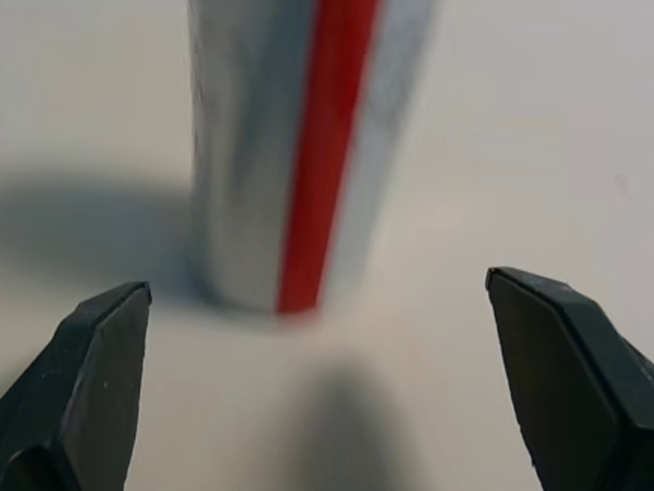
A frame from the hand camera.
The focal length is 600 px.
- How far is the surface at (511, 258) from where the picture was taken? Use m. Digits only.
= 0.187
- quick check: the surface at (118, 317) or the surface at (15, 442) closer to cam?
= surface at (15, 442)
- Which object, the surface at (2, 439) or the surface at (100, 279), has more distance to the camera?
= surface at (100, 279)
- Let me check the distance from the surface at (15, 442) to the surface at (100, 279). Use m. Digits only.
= 0.091
